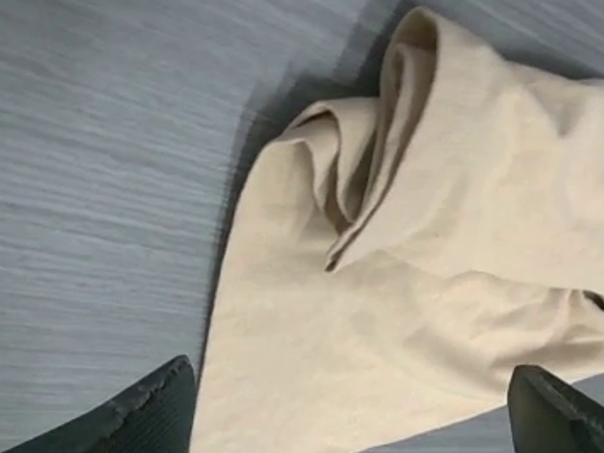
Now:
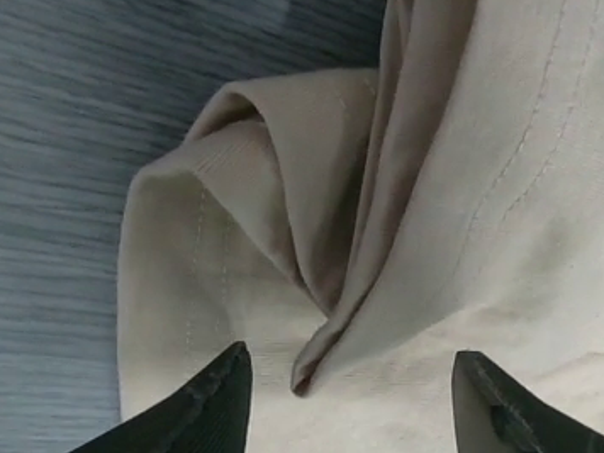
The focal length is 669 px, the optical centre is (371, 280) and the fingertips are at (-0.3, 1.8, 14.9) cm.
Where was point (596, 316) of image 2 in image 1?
[475, 242]
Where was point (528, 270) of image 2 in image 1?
[447, 203]
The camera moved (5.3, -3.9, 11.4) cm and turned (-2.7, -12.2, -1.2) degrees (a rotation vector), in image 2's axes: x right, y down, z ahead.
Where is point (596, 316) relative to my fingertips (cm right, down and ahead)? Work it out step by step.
Same point in image 1: (475, 242)
Lens distortion: small
Without the rotation = (475, 242) rotated by (2.7, 12.2, 1.2) degrees = (630, 211)
Parallax in y = 211 - 316 = -105 px
Pixels from centre = 211 - 280 = -69 px
Depth = (focal length * move down - pixels from centre * move ahead) / parallax = (669 * (-3.9) - (-69) * 11.4) / (-105) = (-2609.1 - (-786.6)) / (-105) = -1822.5 / (-105) = 17.4 cm
Right of the camera = (x - centre x) * depth / focal length = (596 - 371) * 17.4 / 669 = 5.9 cm
Down from the camera = (y - centre y) * depth / focal length = (316 - 280) * 17.4 / 669 = 0.9 cm
Offset = (right, down, depth) - fingertips = (5.9, 0.9, 17.4) - (-0.3, 1.8, 14.9) = (6.2, -0.9, 2.5) cm
If I closed now, would that point be between the fingertips? no
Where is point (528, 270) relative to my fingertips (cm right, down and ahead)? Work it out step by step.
Same point in image 1: (447, 203)
Lens distortion: small
Without the rotation = (447, 203) rotated by (2.7, 12.2, 1.2) degrees = (600, 169)
Parallax in y = 169 - 270 = -101 px
Pixels from centre = 169 - 280 = -111 px
Depth = (focal length * move down - pixels from centre * move ahead) / parallax = (669 * (-3.9) - (-111) * 11.4) / (-101) = (-2609.1 - (-1265.4)) / (-101) = -1343.7 / (-101) = 13.3 cm
Right of the camera = (x - centre x) * depth / focal length = (528 - 371) * 13.3 / 669 = 3.1 cm
Down from the camera = (y - centre y) * depth / focal length = (270 - 280) * 13.3 / 669 = -0.2 cm
Offset = (right, down, depth) - fingertips = (3.1, -0.2, 13.3) - (-0.3, 1.8, 14.9) = (3.4, -2.0, -1.6) cm
If I closed now, would that point be between the fingertips? no
